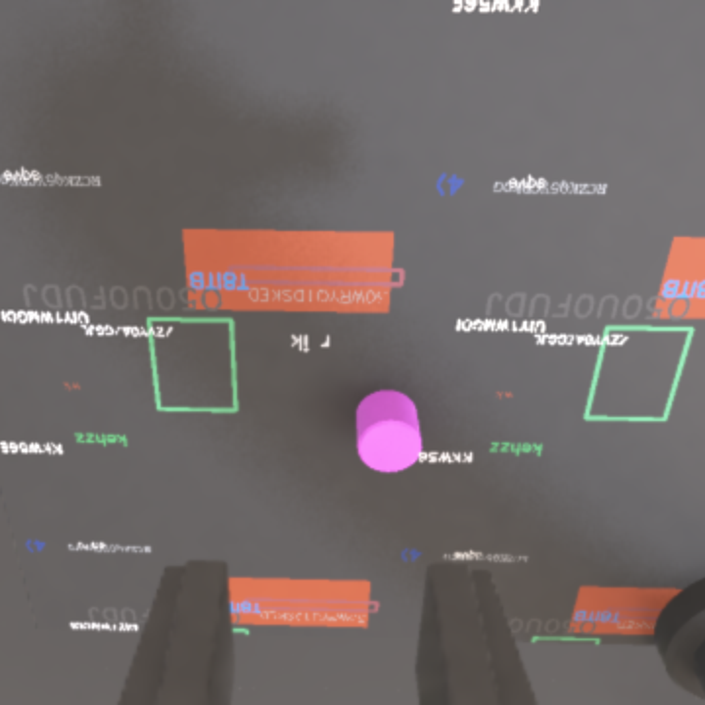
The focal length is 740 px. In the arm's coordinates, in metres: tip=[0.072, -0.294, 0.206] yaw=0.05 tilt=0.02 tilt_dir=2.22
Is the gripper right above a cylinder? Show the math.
Cylinder: pixel (388, 431)
Where the gripper would land: (329, 164)
Error right in the picture ≈ 0.028 m
Error up in the picture ≈ -0.110 m
Picture right, in the arm's axes = (cos(yaw), sin(yaw)) = (cos(0.05), sin(0.05)) = (0.999, 0.050)
Picture up, in the arm's axes = (-sin(yaw), cos(yaw)) = (-0.050, 0.999)
Move = error right × picture right + error up × picture up = 0.028 × (0.999, 0.050) + (-0.110) × (-0.050, 0.999) = (0.033, -0.108) m
Goal = tip + move = (0.072, -0.294) + (0.033, -0.108) = (0.105, -0.402) m
Length of the move = √(0.033² + (-0.108)²) = 0.113 m
Lined up (within 0.02 m)? 0.113 ≥ 0.02, so no
